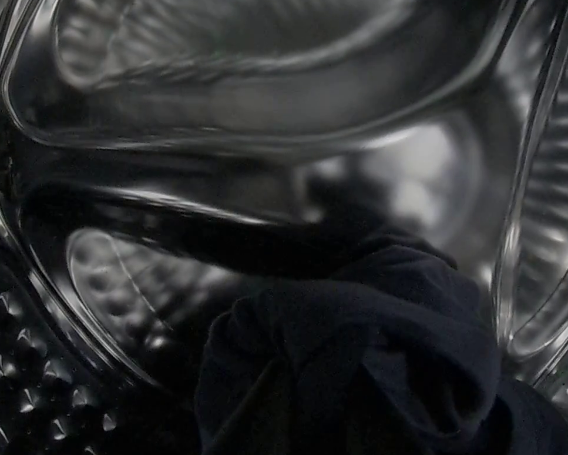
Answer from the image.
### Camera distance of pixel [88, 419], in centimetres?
17.9 cm.

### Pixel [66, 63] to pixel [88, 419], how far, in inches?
9.2 in.

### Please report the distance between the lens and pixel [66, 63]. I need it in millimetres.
142 mm.

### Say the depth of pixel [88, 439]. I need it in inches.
6.6 in.

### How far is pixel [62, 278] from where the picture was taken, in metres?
0.193 m.

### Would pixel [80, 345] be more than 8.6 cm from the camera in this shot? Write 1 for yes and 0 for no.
1

